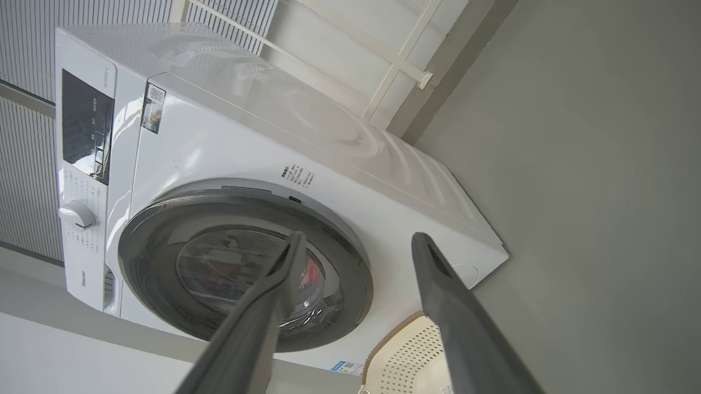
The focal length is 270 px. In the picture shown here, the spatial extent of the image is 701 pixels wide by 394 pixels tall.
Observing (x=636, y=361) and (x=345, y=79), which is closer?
(x=636, y=361)

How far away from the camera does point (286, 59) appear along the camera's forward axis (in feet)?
3.755

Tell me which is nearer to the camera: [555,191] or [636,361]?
[636,361]

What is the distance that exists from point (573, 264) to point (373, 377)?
475 millimetres

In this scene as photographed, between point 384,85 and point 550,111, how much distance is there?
0.652 metres

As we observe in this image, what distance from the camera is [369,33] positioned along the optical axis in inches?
42.71

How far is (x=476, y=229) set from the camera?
529 millimetres

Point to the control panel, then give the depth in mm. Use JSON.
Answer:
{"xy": [87, 126], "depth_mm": 381}

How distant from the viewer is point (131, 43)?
39.9 cm

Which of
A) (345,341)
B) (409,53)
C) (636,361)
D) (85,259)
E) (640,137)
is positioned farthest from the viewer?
(409,53)

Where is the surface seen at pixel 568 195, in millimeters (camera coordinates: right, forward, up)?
(416, 502, 4)

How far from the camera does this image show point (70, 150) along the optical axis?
40.4cm

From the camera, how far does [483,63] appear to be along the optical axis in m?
0.946

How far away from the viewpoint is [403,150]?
702mm

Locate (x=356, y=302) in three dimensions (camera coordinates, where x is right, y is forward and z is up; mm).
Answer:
(15, 529, -206)

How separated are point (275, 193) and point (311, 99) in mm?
314

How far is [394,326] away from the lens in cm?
65.3

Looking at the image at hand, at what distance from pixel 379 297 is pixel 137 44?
0.635 meters

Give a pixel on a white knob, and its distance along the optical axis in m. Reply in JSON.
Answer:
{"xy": [78, 215], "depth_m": 0.445}
